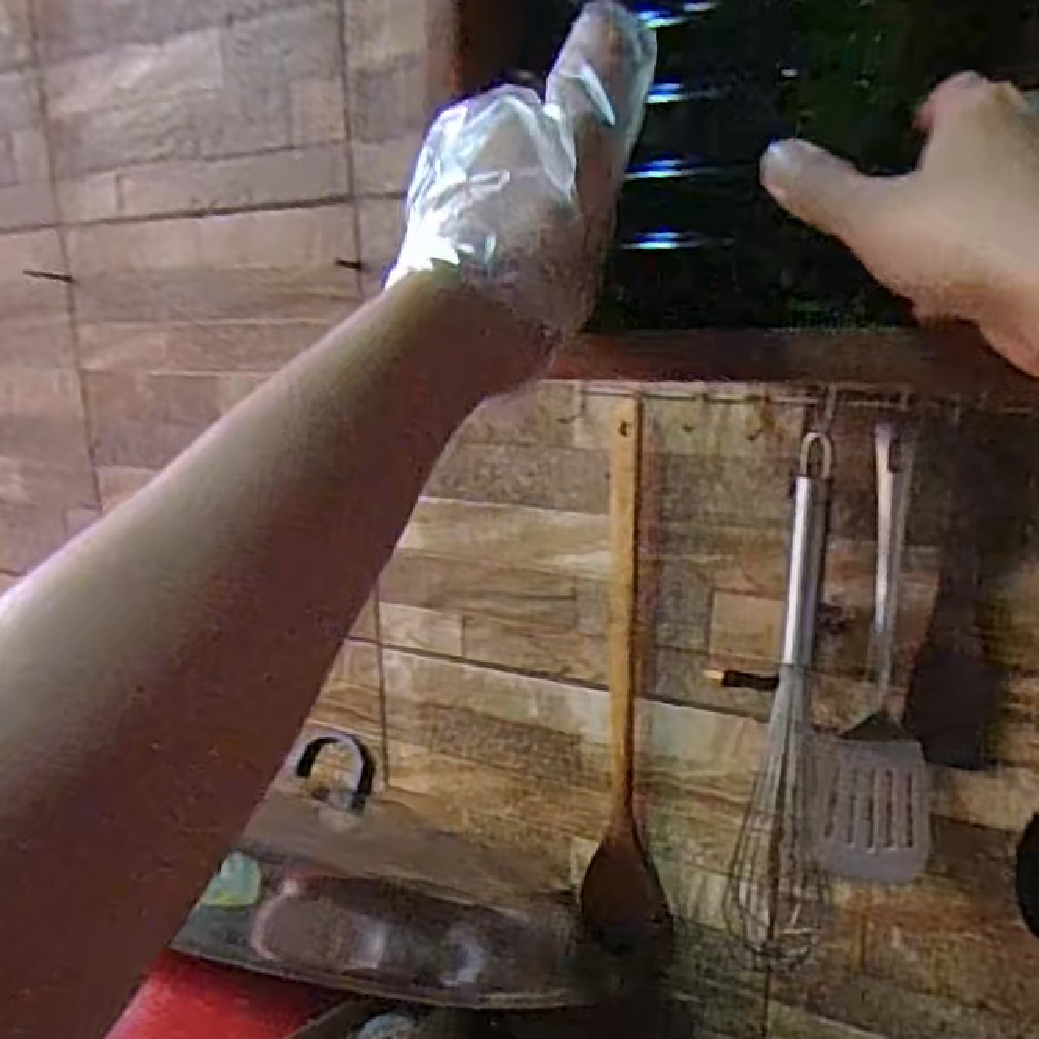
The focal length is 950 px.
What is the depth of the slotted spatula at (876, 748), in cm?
65.3
